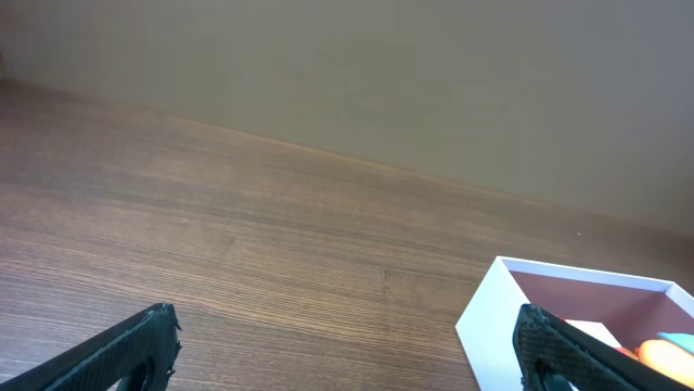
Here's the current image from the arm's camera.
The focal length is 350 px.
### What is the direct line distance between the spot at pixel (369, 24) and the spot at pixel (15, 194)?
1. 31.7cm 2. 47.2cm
2

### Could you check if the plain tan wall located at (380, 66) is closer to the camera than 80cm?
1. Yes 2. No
1

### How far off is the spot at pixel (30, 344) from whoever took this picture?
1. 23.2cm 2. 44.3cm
1

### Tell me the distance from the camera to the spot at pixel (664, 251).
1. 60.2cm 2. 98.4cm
1

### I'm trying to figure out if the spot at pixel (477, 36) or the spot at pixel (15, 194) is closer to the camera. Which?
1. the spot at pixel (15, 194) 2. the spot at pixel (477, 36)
1

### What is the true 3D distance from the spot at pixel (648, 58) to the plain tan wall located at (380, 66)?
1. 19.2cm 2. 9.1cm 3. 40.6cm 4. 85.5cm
3

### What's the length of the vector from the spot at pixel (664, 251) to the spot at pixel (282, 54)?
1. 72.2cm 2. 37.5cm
1

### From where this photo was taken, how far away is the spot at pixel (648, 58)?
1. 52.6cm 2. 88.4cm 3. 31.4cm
1

